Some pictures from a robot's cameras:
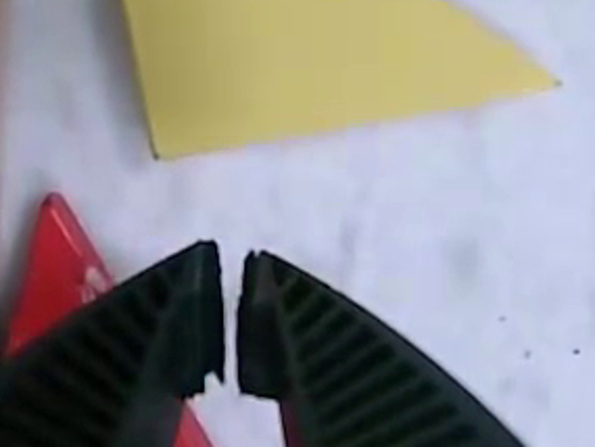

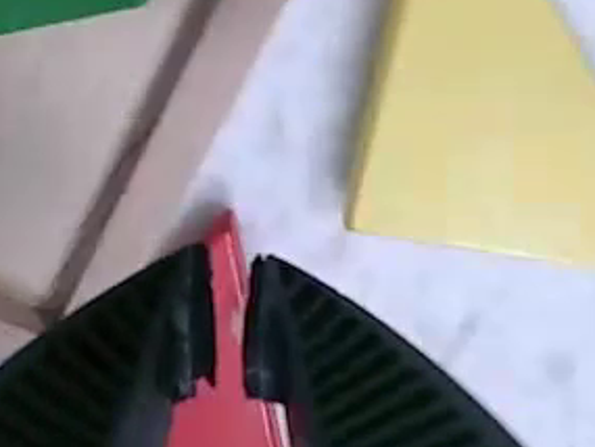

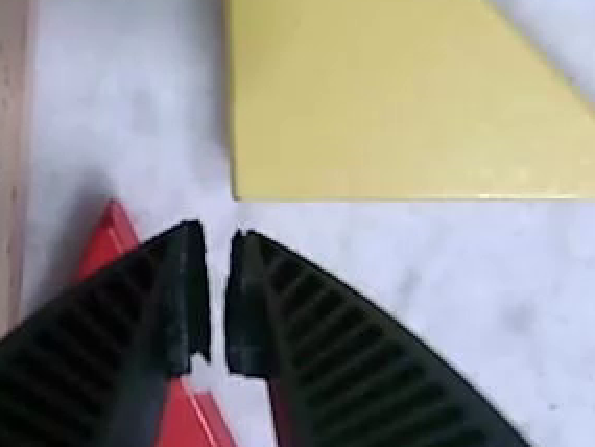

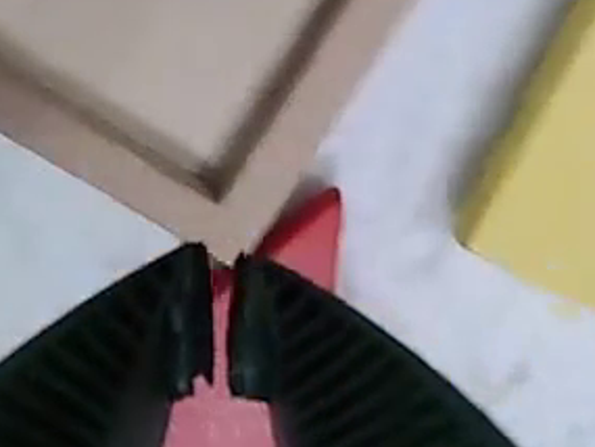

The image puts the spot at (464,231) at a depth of 18.0cm.
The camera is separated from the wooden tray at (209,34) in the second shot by 15.0cm.
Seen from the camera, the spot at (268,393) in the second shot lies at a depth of 12.2cm.
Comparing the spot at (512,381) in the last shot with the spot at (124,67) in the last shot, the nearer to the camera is the spot at (124,67) in the last shot.
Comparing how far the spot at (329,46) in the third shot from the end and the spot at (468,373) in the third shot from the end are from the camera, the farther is the spot at (468,373) in the third shot from the end.
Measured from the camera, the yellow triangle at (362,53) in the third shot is 13.8cm away.
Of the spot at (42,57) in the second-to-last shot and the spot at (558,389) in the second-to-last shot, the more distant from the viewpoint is the spot at (558,389) in the second-to-last shot.
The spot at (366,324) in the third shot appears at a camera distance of 11.1cm.
